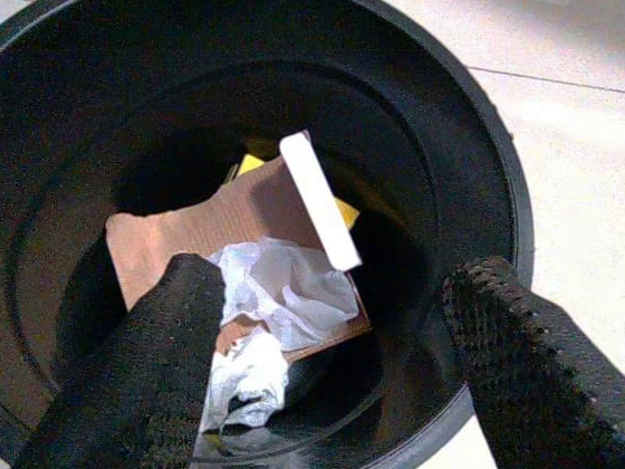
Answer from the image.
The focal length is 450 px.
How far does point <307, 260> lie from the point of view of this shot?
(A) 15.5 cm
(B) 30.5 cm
B
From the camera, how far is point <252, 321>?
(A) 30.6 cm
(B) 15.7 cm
A
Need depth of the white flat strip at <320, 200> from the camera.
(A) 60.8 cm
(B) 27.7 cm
B
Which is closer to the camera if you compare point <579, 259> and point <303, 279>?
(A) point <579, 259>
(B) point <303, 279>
B
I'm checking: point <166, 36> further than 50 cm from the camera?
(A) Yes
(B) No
B
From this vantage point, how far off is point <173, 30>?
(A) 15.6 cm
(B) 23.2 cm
B
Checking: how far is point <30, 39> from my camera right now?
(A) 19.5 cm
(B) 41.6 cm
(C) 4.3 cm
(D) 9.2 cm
A
